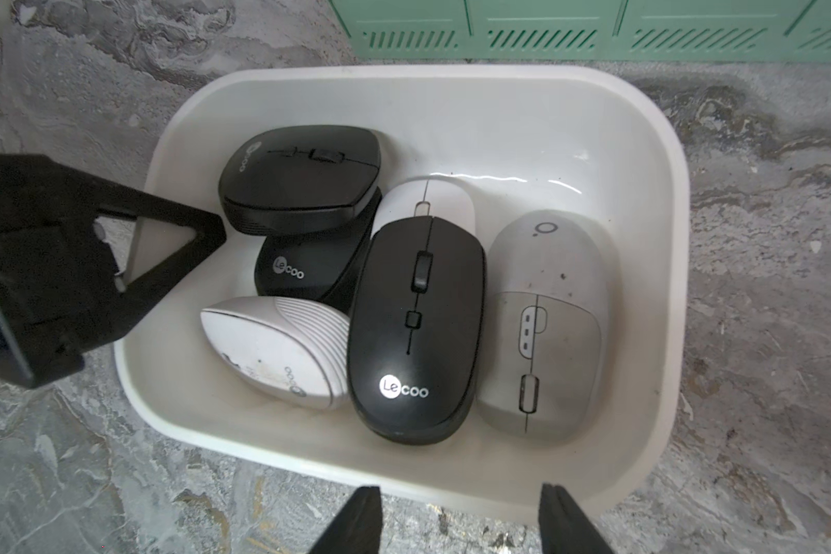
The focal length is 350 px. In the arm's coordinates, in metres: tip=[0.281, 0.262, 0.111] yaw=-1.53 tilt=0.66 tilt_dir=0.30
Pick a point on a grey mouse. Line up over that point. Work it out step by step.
Grey mouse: pixel (546, 323)
Spot straight below the gripper: (504, 450)
Gap right in the image: about 0.020 m
Gap up in the image: about 0.053 m
Image right, in the arm's axes = (cos(yaw), sin(yaw)) = (cos(-1.53), sin(-1.53)) = (0.041, -0.999)
Image up, in the arm's axes = (-sin(yaw), cos(yaw)) = (0.999, 0.041)
Move = gap right * image right + gap up * image up = 0.020 * (0.041, -0.999) + 0.053 * (0.999, 0.041) = (0.054, -0.018) m
New position = tip + move = (0.281, 0.262) + (0.054, -0.018) = (0.335, 0.244) m
Length of the move = sqrt(0.054^2 + (-0.018)^2) = 0.057 m
Lined up before the move (within 0.02 m)? 0.057 >= 0.02, so no
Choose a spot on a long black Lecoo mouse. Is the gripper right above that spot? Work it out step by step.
Long black Lecoo mouse: pixel (415, 328)
Spot straight below the gripper: (504, 450)
Gap right in the image: about -0.035 m
Gap up in the image: about 0.050 m
Image right, in the arm's axes = (cos(yaw), sin(yaw)) = (cos(-1.53), sin(-1.53)) = (0.041, -0.999)
Image up, in the arm's axes = (-sin(yaw), cos(yaw)) = (0.999, 0.041)
Move = gap right * image right + gap up * image up = -0.035 * (0.041, -0.999) + 0.050 * (0.999, 0.041) = (0.049, 0.037) m
New position = tip + move = (0.281, 0.262) + (0.049, 0.037) = (0.330, 0.299) m
Length of the move = sqrt(0.049^2 + 0.037^2) = 0.061 m
Lined up (within 0.02 m)? 0.061 >= 0.02, so no
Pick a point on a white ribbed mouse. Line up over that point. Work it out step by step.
White ribbed mouse: pixel (277, 348)
Spot straight below the gripper: (504, 450)
Gap right in the image: about -0.109 m
Gap up in the image: about 0.042 m
Image right, in the arm's axes = (cos(yaw), sin(yaw)) = (cos(-1.53), sin(-1.53)) = (0.041, -0.999)
Image up, in the arm's axes = (-sin(yaw), cos(yaw)) = (0.999, 0.041)
Move = gap right * image right + gap up * image up = -0.109 * (0.041, -0.999) + 0.042 * (0.999, 0.041) = (0.037, 0.111) m
New position = tip + move = (0.281, 0.262) + (0.037, 0.111) = (0.318, 0.373) m
Length of the move = sqrt(0.037^2 + 0.111^2) = 0.117 m
Lined up before the move (within 0.02 m)? 0.117 >= 0.02, so no
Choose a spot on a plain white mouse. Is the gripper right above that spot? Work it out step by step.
Plain white mouse: pixel (427, 201)
Spot straight below the gripper: (504, 450)
Gap right in the image: about -0.039 m
Gap up in the image: about 0.117 m
Image right, in the arm's axes = (cos(yaw), sin(yaw)) = (cos(-1.53), sin(-1.53)) = (0.041, -0.999)
Image up, in the arm's axes = (-sin(yaw), cos(yaw)) = (0.999, 0.041)
Move = gap right * image right + gap up * image up = -0.039 * (0.041, -0.999) + 0.117 * (0.999, 0.041) = (0.115, 0.044) m
New position = tip + move = (0.281, 0.262) + (0.115, 0.044) = (0.396, 0.306) m
Length of the move = sqrt(0.115^2 + 0.044^2) = 0.123 m
Lined up (within 0.02 m)? 0.123 >= 0.02, so no
